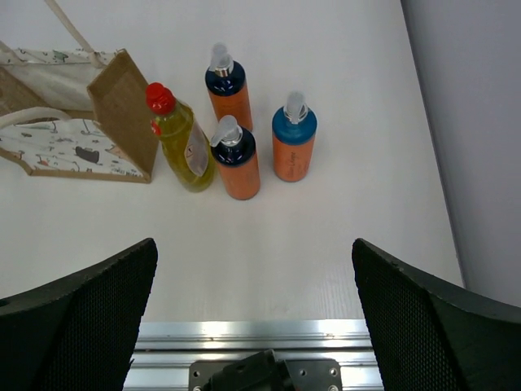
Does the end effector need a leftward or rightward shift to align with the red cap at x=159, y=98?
left

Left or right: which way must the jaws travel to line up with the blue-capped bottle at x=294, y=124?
right

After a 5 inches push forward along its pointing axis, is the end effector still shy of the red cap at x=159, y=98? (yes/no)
yes

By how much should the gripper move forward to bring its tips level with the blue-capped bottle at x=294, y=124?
8.9 inches

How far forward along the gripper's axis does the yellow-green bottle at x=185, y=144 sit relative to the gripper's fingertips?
9.0 inches

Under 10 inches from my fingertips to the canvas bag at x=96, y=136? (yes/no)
no

